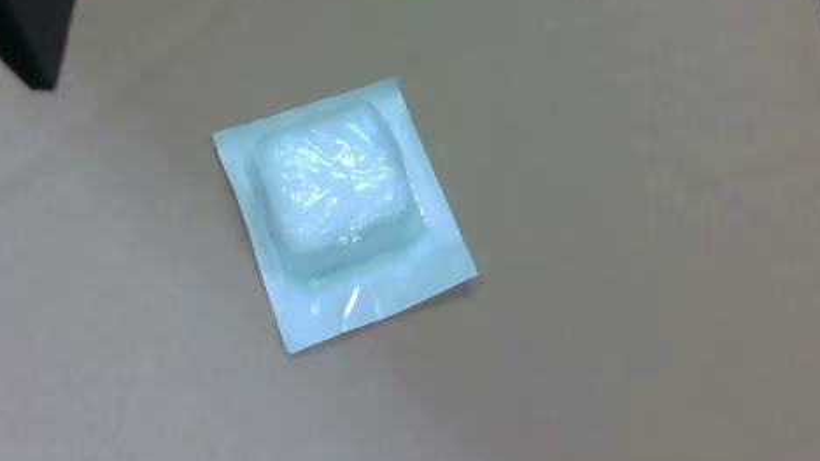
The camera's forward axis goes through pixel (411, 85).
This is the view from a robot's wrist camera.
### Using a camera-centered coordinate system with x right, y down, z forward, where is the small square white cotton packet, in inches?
-0.7, 2.1, 14.8

